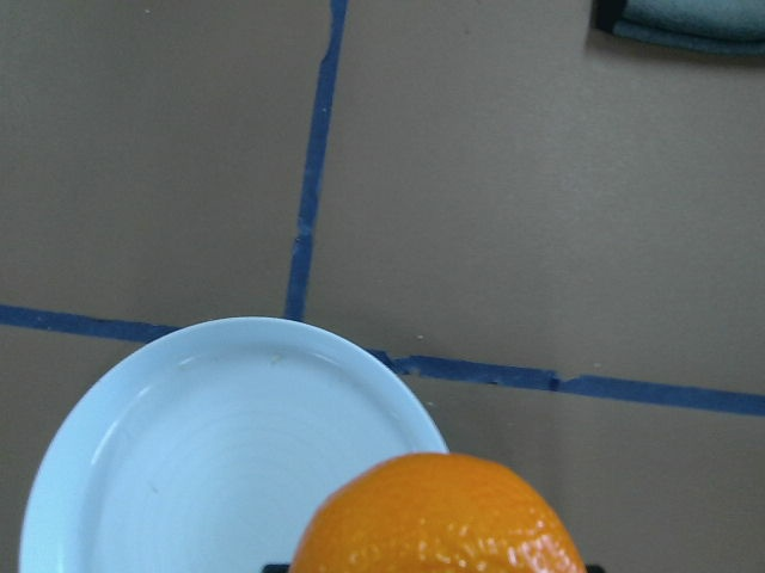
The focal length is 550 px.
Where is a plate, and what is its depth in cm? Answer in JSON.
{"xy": [197, 458], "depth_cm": 25.6}
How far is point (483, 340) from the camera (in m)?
0.266
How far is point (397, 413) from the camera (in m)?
0.245
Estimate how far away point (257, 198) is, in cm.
28.9
